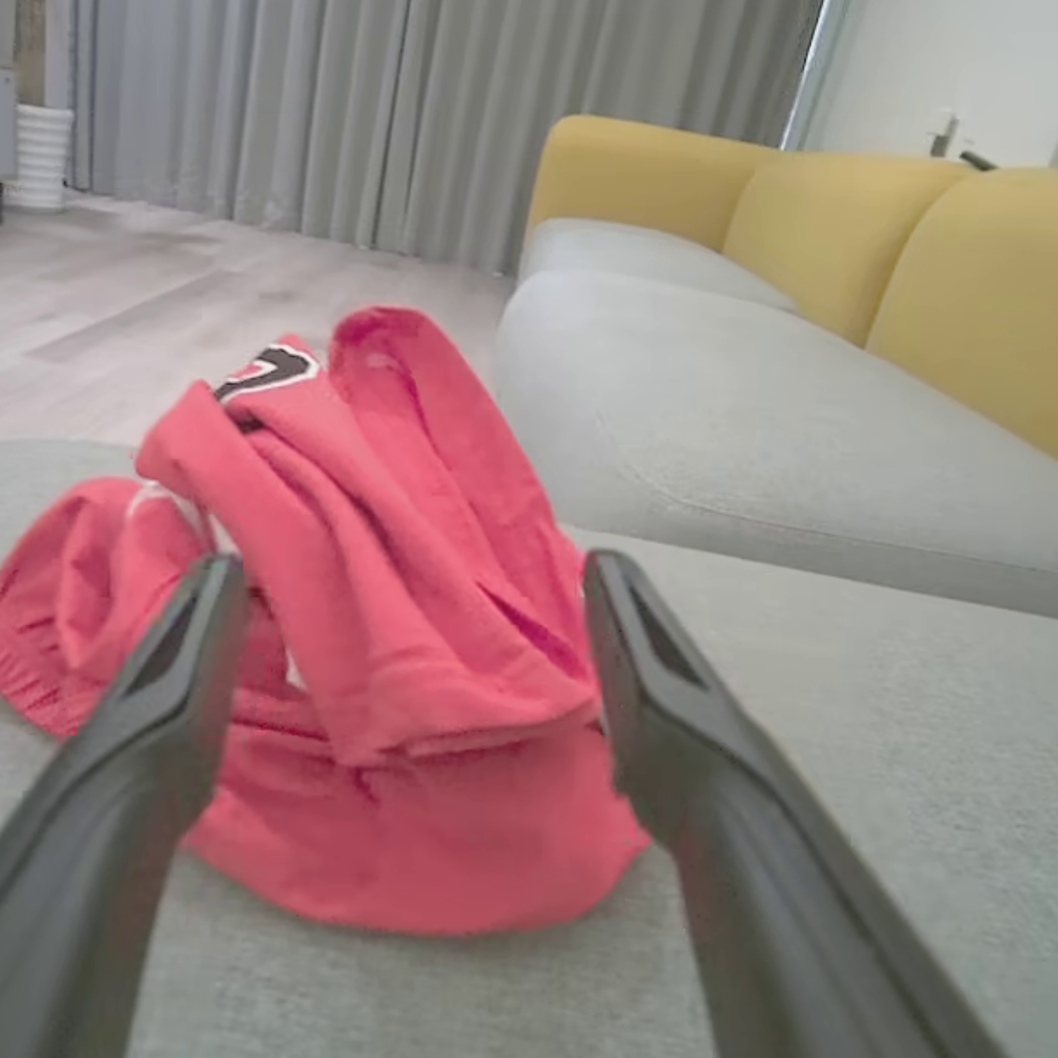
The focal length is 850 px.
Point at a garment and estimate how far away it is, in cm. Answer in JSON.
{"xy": [359, 611], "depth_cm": 20.4}
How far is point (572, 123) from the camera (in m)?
2.778
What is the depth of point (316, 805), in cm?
21.5
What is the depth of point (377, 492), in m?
0.221
